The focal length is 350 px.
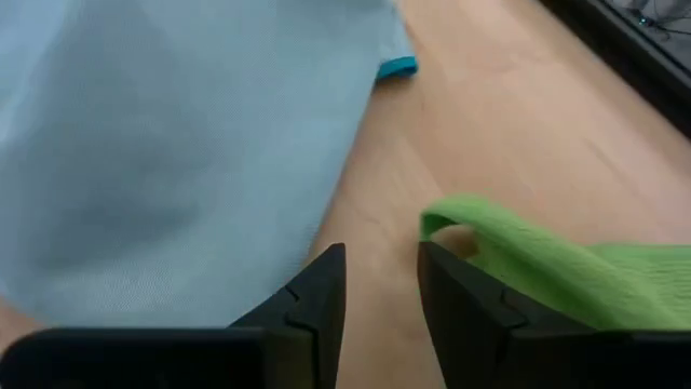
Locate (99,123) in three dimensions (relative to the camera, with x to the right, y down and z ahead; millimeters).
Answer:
(-82, -24, 115)

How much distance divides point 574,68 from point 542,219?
120mm

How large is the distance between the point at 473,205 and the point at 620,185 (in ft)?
0.332

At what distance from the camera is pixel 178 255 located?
0.119 meters

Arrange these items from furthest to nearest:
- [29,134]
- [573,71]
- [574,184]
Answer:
[573,71]
[574,184]
[29,134]

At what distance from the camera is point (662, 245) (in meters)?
0.149

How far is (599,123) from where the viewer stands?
0.194m

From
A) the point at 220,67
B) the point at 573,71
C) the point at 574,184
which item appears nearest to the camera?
the point at 220,67

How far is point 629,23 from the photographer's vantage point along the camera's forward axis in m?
0.219

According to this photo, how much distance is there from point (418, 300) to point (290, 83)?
10.8 cm

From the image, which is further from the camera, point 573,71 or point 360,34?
point 573,71

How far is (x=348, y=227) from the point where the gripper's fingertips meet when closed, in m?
0.034

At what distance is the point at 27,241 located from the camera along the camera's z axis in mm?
105

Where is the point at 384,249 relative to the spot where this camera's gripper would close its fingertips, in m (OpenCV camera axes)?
(0.004, 0.002, 0.029)

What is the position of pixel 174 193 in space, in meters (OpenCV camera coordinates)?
(-0.062, -0.001, 0.125)

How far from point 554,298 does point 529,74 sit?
0.141 m

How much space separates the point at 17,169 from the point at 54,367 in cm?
10.1

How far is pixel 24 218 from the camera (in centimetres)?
10.5

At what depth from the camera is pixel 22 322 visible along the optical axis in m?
0.108

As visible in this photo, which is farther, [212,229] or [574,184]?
[574,184]

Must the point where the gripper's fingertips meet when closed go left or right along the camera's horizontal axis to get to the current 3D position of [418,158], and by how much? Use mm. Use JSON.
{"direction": "right", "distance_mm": 23}

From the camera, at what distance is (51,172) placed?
0.354 ft

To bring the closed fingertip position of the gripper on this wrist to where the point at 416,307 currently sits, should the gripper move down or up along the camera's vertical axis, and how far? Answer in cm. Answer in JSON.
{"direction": "down", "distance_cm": 2.2}

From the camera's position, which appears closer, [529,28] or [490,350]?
[490,350]

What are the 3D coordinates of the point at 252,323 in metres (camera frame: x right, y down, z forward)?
(-0.016, 0.021, 0.059)

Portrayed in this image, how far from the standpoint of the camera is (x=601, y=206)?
16.4cm
